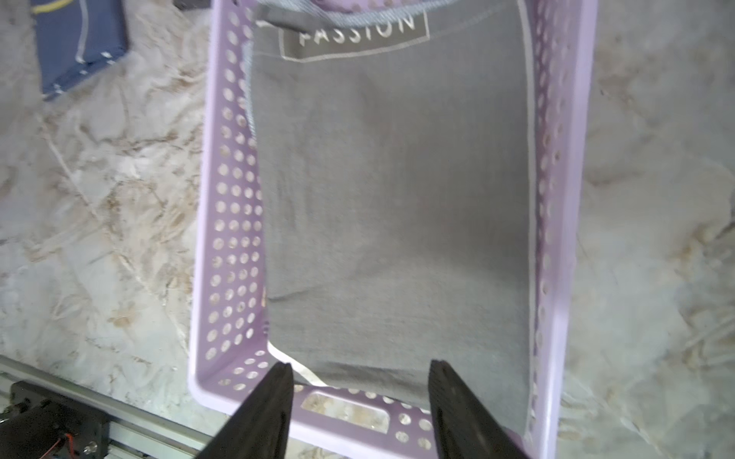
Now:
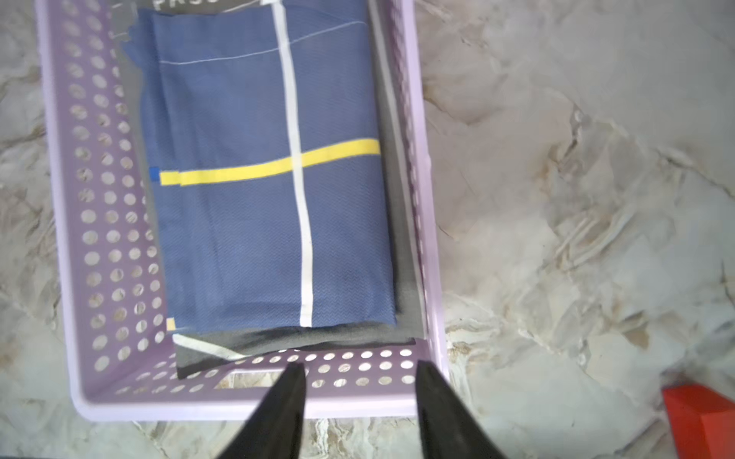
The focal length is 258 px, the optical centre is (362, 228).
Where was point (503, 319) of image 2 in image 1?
[604, 403]
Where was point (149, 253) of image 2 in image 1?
[253, 258]
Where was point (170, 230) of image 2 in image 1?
[284, 248]
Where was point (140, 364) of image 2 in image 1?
[234, 357]
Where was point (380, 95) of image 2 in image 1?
[519, 157]
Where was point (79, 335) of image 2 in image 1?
[200, 328]
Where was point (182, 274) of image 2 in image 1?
[288, 290]
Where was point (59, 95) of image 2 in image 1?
[214, 117]
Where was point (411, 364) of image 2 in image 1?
hidden
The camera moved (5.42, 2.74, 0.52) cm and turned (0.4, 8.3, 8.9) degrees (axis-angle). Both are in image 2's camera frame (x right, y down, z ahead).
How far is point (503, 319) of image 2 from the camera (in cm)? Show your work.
Same point in image 1: (604, 403)
Lens distortion: small, but non-square pixels can throw off triangulation
Depth by eye ~ 22.3 cm
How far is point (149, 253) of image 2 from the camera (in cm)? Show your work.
Same point in image 1: (253, 258)
Lens distortion: small
Corrected for the turn = (253, 258) rotated by (-0.4, -8.3, -8.9) degrees = (213, 283)
Disparity in x = 213 - 149 = 64 px
Pixels from centre = 213 - 362 = -149 px
Depth = (focal length * move right - pixels from centre * move ahead) / disparity = (258 * 5.42 - (-149) * 0.52) / 64 = (1398.36 - (-77.48)) / 64 = 1475.84 / 64 = 23.1 cm
